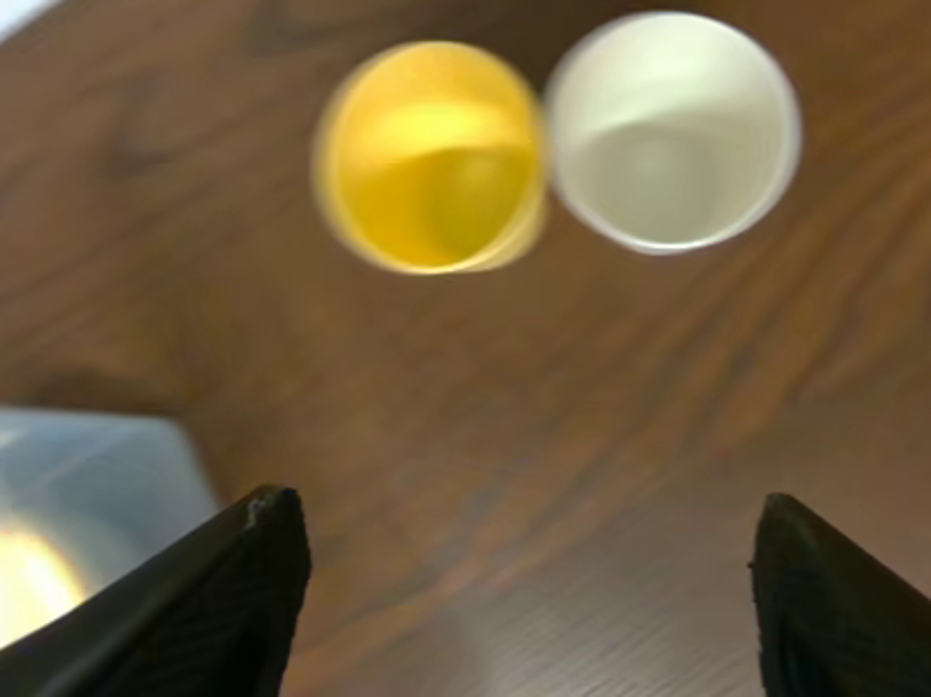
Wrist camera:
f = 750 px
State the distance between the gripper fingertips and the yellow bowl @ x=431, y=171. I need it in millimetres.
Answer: Roughly 241 mm
